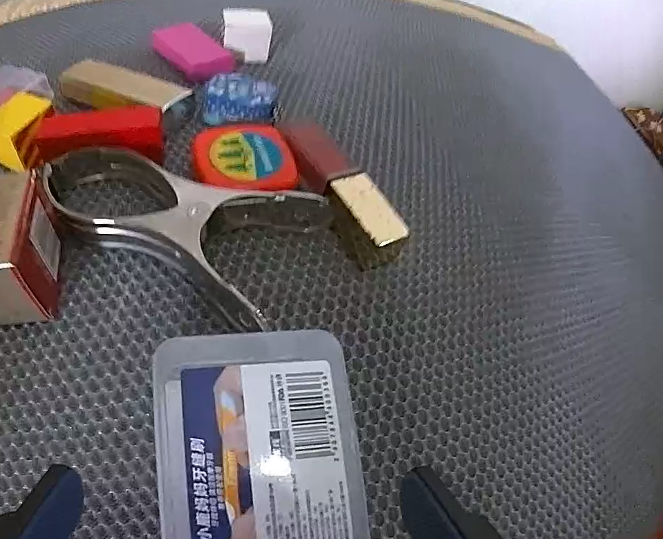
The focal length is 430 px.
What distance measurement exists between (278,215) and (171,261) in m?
0.054

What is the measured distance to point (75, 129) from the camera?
0.172 m

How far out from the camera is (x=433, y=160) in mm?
260

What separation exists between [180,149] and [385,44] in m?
0.219

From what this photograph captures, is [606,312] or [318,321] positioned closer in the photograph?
[318,321]

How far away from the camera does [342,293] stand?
0.191 metres

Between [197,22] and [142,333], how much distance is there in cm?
26.3

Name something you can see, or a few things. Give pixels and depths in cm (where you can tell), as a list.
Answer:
- clear case (263,484)
- mat (524,284): 23.0 cm

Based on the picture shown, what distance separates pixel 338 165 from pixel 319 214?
2.8 centimetres

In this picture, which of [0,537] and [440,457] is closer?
[0,537]

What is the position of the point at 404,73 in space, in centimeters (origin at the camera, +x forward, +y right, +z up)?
(31.0, 6.4, 15.6)

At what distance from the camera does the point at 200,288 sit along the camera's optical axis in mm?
171

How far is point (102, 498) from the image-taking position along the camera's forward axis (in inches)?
4.78

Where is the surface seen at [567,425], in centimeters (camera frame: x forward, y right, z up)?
(19.4, 13.2, -7.5)

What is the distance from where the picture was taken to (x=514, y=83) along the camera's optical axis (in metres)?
0.372

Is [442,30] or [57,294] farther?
[442,30]

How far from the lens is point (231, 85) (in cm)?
22.3

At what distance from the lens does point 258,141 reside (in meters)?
0.205
